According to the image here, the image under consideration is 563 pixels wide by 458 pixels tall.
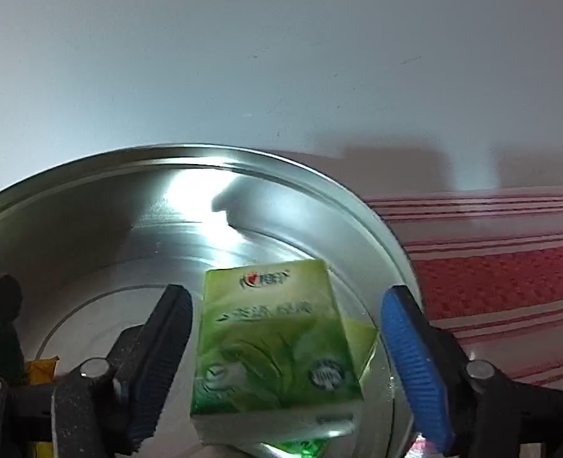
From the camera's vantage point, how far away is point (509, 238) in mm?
289

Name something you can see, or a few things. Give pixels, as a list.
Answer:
- basin (368, 212)
- green tissue pack (273, 350)

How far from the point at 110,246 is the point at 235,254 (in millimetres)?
97

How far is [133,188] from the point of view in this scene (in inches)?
10.47

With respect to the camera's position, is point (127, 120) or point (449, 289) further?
point (127, 120)

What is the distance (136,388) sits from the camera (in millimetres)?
74

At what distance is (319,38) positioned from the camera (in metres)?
0.26

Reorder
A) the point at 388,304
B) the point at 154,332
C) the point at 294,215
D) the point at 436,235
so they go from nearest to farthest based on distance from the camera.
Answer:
the point at 154,332 < the point at 388,304 < the point at 294,215 < the point at 436,235

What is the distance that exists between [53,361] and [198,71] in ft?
0.78

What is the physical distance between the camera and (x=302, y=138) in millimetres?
316

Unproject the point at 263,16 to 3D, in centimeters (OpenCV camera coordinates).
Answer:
(-1.3, -15.4, 25.1)

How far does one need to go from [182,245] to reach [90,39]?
0.607 ft

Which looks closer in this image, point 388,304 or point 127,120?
point 388,304

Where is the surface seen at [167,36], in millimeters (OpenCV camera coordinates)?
(-88, -146, 260)

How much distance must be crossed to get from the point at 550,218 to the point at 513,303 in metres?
0.13

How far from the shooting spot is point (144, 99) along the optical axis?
294mm

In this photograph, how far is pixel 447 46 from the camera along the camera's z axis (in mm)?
258

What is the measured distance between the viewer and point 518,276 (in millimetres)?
254
